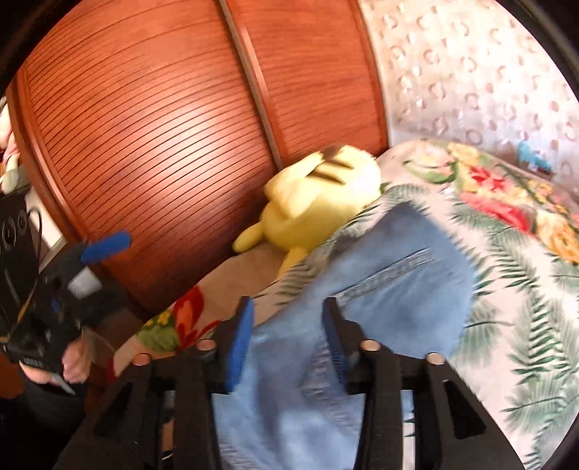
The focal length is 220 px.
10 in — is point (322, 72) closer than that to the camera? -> No.
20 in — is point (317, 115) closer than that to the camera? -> No.
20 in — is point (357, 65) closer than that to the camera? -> No.
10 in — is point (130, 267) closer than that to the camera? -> No.
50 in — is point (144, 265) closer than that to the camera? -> Yes.
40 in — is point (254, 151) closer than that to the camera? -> Yes.
